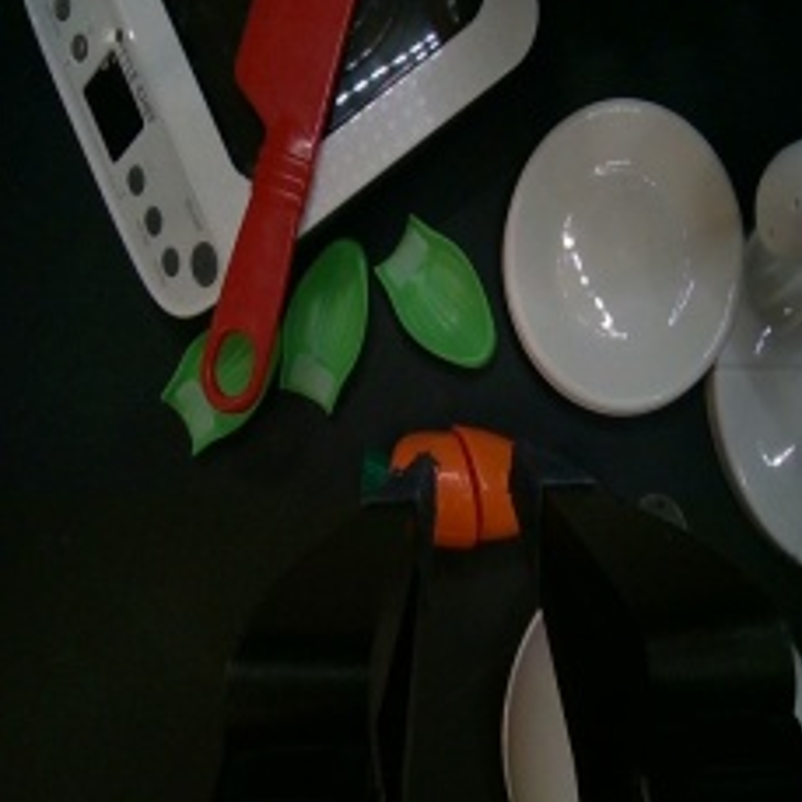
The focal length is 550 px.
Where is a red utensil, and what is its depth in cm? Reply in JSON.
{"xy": [267, 166], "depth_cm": 21.5}
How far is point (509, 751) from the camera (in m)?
0.207
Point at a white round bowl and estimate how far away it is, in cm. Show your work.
Pixel: (628, 250)
Edge pixels: (502, 257), (740, 257)
Span in the image = 740 - 502 = 238 px
Real span ≈ 9.5 cm
Distance from the camera = focal length × real span / span in the image = 550 × 9.5 / 238 = 22.0 cm
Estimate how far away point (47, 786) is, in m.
0.252
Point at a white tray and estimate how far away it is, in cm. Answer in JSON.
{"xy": [183, 138], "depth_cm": 22.7}
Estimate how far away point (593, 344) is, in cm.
22.7
